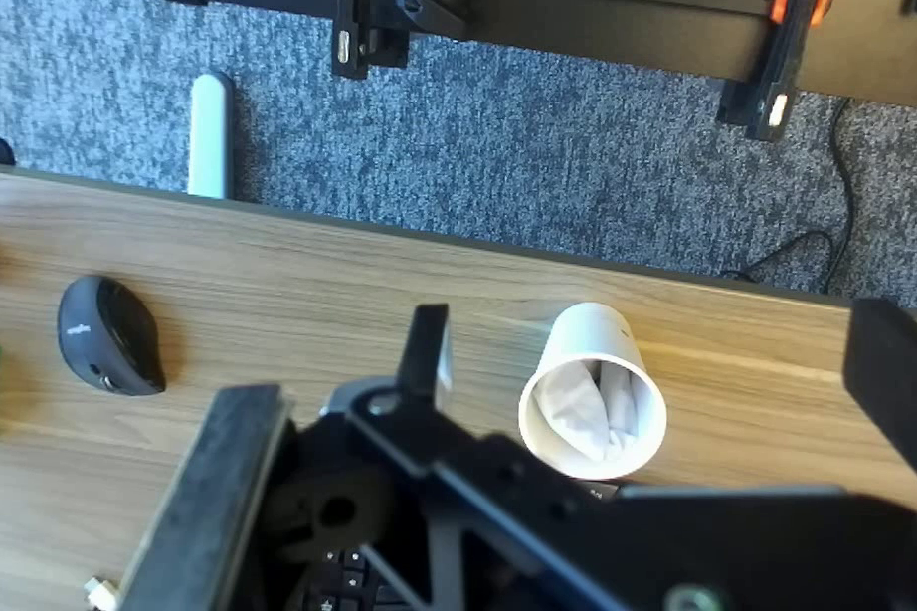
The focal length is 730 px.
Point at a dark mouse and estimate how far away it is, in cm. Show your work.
Position in the image: (107, 330)
Opposite edges: (98, 276), (116, 392)
Size in the image = √((116 − 98)² + (392 − 276)²) = 117 px
Physical size ≈ 9.1 cm
Depth = focal length × physical size ÷ size in the image = 730 × 9.1 ÷ 117 = 56.8 cm
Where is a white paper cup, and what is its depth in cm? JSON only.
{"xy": [589, 335], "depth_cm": 46.8}
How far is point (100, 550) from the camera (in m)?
0.676
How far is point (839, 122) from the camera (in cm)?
116.9
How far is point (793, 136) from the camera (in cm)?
118.3
